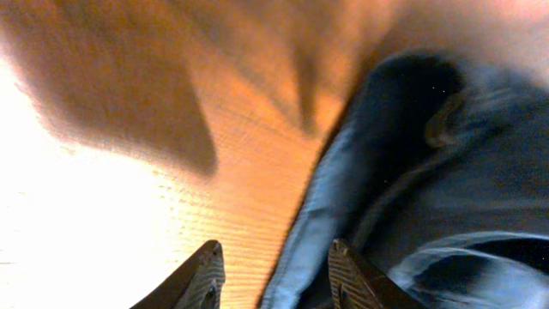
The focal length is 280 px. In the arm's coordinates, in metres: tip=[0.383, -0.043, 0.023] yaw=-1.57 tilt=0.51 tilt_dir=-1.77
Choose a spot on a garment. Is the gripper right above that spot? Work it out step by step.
Garment: pixel (427, 190)
Where the gripper would land: (236, 195)
Error right in the picture ≈ 0.086 m
Error up in the picture ≈ -0.006 m
Picture right, in the arm's axes = (cos(yaw), sin(yaw)) = (cos(-1.57), sin(-1.57)) = (0.001, -1.000)
Picture up, in the arm's axes = (-sin(yaw), cos(yaw)) = (1.000, 0.001)
Move = error right × picture right + error up × picture up = 0.086 × (0.001, -1.000) + (-0.006) × (1.000, 0.001) = (-0.006, -0.086) m
Goal = tip + move = (0.383, -0.043) + (-0.006, -0.086) = (0.377, -0.129) m
Distance to move = √((-0.006)² + (-0.086)²) = 0.086 m
Lined up (within 0.02 m)? 0.086 ≥ 0.02, so no
